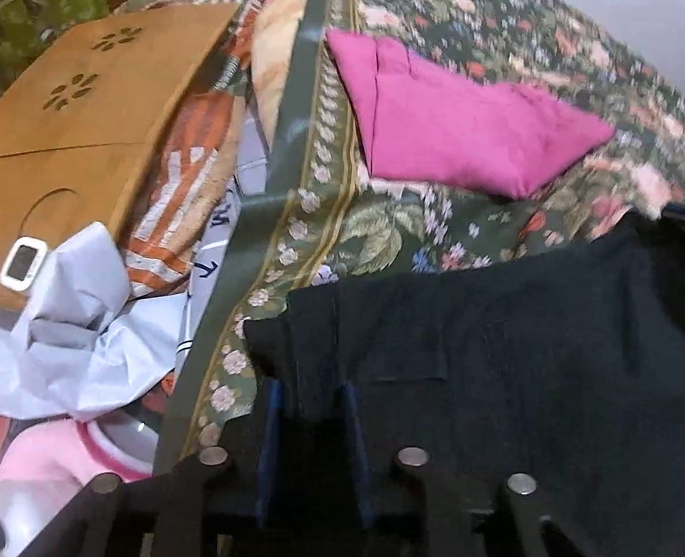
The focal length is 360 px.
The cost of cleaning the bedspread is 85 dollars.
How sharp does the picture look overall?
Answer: It looks a little soft and grainy, without crisp fine detail.
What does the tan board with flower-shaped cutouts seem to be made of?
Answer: It seems to be made of wood.
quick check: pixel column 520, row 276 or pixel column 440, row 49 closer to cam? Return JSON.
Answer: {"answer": "pixel column 520, row 276"}
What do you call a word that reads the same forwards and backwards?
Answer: A palindrome
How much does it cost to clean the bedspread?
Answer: Cleaning the bedspread costs 85 dollars.
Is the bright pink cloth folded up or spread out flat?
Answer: Folded up
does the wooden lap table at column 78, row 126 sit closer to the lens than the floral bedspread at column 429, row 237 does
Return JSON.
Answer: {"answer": false}
